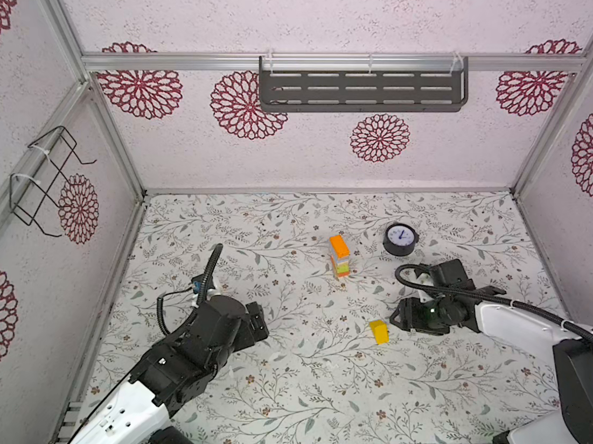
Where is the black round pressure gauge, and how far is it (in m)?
(400, 239), 1.093 m
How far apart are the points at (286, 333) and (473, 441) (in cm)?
44.4
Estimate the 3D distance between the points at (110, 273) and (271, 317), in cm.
49.1
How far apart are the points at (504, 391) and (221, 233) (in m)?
0.80
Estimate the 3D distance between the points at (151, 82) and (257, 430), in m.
0.85
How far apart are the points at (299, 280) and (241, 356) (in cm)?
24.1
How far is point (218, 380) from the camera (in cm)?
87.4
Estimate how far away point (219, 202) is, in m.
1.22
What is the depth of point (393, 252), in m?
1.09
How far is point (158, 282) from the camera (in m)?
1.03
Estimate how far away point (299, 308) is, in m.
0.98
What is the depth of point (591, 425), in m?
0.46
